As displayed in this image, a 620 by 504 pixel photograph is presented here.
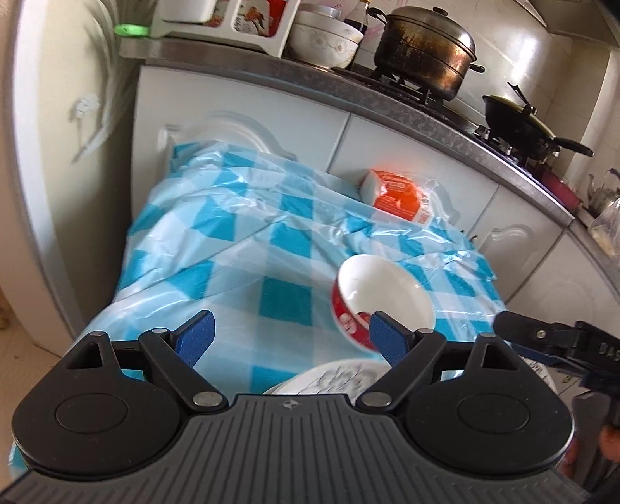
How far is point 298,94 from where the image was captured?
1.446 feet

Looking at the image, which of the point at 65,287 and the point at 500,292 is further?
the point at 500,292

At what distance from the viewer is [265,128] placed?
0.48 meters

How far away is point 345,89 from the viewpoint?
0.42 meters

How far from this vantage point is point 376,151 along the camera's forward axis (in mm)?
509

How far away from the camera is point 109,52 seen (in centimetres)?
35.2

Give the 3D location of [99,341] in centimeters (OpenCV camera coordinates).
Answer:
(-6.7, 3.0, 7.6)

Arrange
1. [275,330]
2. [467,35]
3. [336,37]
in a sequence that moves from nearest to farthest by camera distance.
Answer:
[275,330] → [336,37] → [467,35]

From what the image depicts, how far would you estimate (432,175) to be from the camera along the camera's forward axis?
537 millimetres

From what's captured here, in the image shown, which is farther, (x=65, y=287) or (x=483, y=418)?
(x=65, y=287)

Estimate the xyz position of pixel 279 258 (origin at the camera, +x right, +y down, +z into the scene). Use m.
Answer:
(-0.022, 0.007, 0.329)

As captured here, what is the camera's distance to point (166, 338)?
93 mm

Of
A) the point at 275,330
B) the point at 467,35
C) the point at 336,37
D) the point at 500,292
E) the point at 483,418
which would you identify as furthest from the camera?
the point at 500,292

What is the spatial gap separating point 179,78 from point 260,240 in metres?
0.34

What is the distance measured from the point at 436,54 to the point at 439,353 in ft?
2.32

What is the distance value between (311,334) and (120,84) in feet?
1.90

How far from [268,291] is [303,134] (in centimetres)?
32.8

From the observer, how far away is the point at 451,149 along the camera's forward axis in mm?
474

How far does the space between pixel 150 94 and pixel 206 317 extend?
1.644ft

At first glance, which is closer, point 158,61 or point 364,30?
point 158,61

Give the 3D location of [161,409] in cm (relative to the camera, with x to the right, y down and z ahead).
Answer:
(-3.1, 3.6, 5.3)

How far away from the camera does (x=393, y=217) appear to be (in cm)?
48.7

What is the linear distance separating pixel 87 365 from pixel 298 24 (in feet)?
1.68
